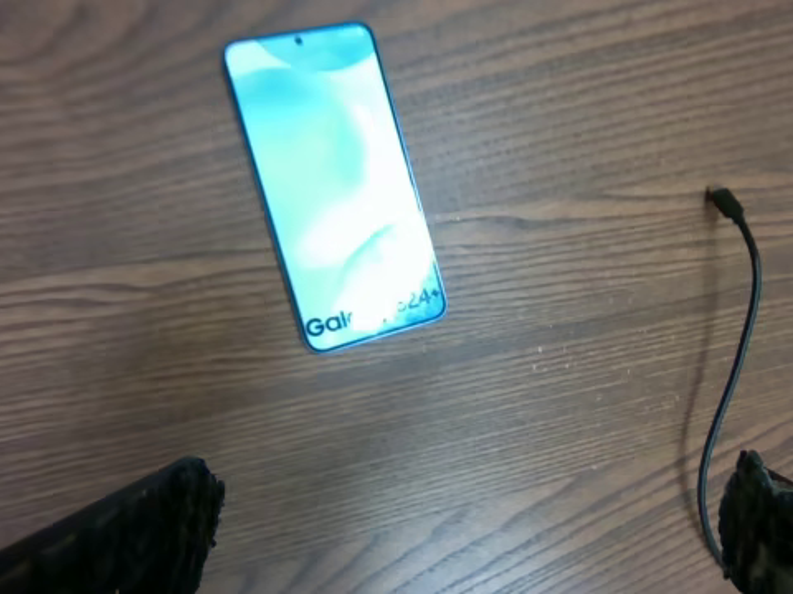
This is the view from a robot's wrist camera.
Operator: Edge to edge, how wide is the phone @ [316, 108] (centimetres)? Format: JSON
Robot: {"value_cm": 7.4}
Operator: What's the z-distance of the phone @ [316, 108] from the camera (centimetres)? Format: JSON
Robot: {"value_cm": 26.9}
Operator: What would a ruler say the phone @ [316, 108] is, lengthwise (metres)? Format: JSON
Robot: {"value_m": 0.158}
